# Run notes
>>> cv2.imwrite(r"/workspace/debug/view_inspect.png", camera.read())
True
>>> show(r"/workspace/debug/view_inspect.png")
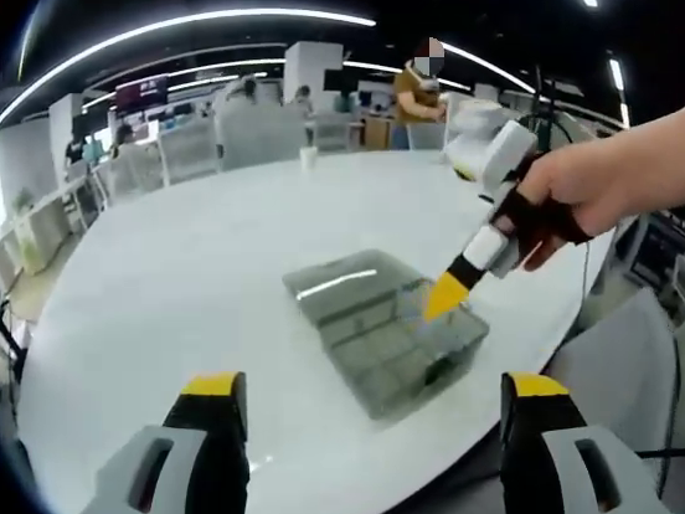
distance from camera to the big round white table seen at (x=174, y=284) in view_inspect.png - 0.4 m
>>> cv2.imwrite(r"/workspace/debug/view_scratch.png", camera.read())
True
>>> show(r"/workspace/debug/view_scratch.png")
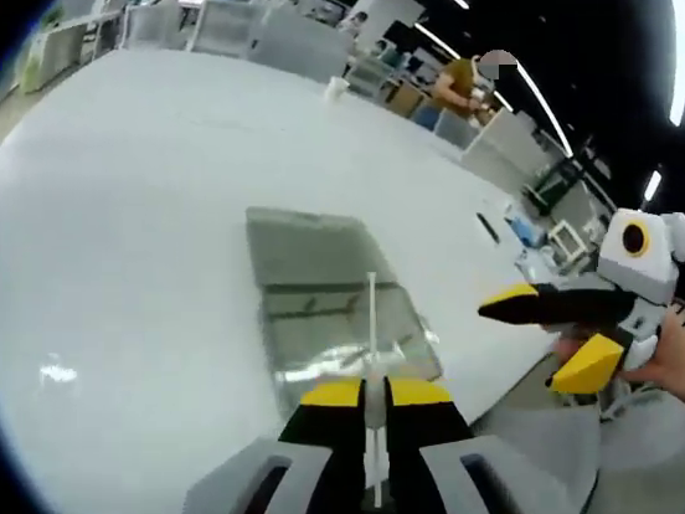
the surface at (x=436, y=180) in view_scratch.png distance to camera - 0.7 m
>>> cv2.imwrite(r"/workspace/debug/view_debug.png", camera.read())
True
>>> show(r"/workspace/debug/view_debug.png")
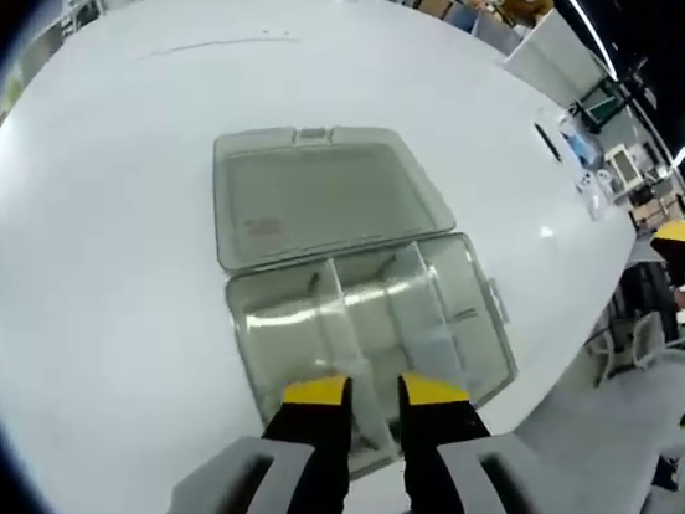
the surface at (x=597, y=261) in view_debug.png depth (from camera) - 0.4 m
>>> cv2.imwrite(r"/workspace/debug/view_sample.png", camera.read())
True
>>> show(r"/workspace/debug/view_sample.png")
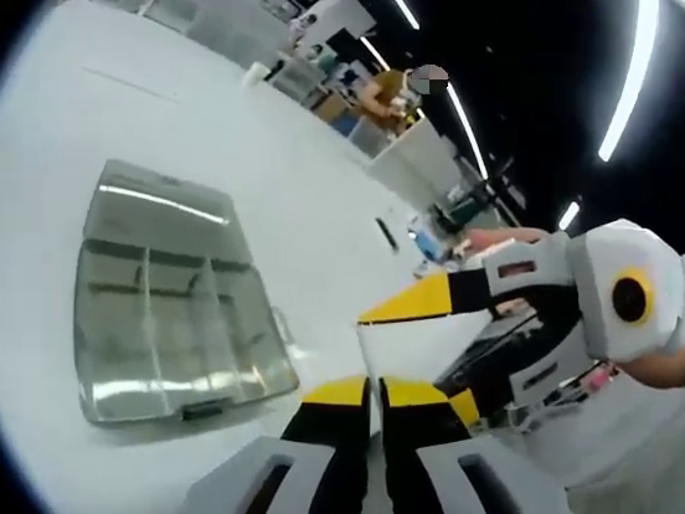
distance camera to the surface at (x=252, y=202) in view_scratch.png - 0.3 m
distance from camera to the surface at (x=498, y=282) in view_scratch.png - 0.5 m
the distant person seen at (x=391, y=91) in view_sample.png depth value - 1.5 m
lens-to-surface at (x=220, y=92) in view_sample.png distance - 0.5 m
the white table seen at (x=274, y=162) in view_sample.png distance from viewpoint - 0.5 m
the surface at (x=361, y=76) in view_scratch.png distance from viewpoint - 2.4 m
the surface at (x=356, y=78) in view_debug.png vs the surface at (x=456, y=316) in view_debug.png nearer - The surface at (x=456, y=316) in view_debug.png
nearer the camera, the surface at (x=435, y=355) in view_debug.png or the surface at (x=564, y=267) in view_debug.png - The surface at (x=435, y=355) in view_debug.png
